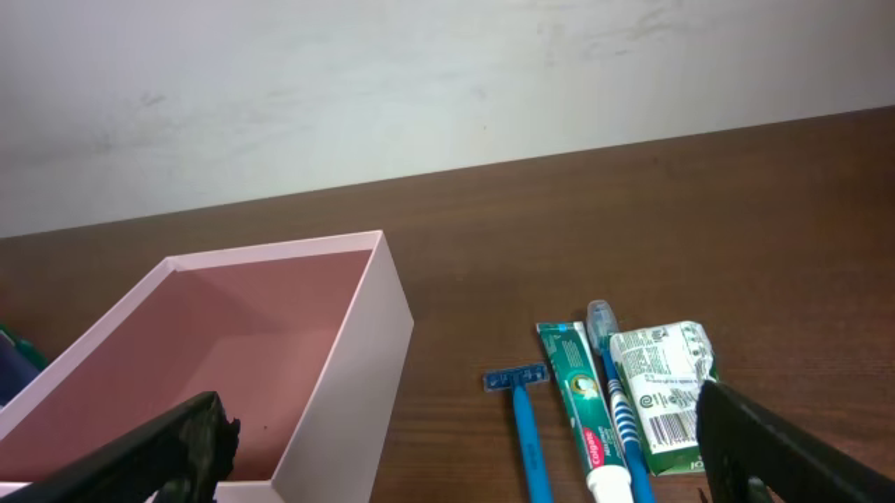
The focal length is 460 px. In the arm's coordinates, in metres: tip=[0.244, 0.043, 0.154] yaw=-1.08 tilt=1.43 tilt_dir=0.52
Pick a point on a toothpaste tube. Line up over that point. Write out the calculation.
Toothpaste tube: at (564, 336)
Where the gripper would land: below the picture
Offset right in the picture: about 0.052 m
Offset up in the picture: about 0.173 m
Picture right, in the arm's axes = (cos(yaw), sin(yaw)) = (cos(-1.08), sin(-1.08)) = (0.471, -0.882)
Picture up, in the arm's axes = (-sin(yaw), cos(yaw)) = (0.882, 0.471)
Move = offset right * picture right + offset up * picture up = 0.052 * (0.471, -0.882) + 0.173 * (0.882, 0.471) = (0.177, 0.036) m
Target = tip + move = (0.244, 0.043) + (0.177, 0.036) = (0.421, 0.079) m
Distance to move = sqrt(0.177^2 + 0.036^2) = 0.181 m
Already lined up (within 0.02 m)? 0.181 >= 0.02, so no
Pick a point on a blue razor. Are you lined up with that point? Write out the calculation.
Blue razor: at (501, 379)
Where the gripper would land: below the picture
Offset right in the picture: about 0.004 m
Offset up in the picture: about 0.148 m
Picture right, in the arm's axes = (cos(yaw), sin(yaw)) = (cos(-1.08), sin(-1.08)) = (0.471, -0.882)
Picture up, in the arm's axes = (-sin(yaw), cos(yaw)) = (0.882, 0.471)
Move = offset right * picture right + offset up * picture up = 0.004 * (0.471, -0.882) + 0.148 * (0.882, 0.471) = (0.132, 0.066) m
Target = tip + move = (0.244, 0.043) + (0.132, 0.066) = (0.376, 0.109) m
Distance to move = sqrt(0.132^2 + 0.066^2) = 0.148 m
Lined up (within 0.02 m)? 0.148 >= 0.02, so no
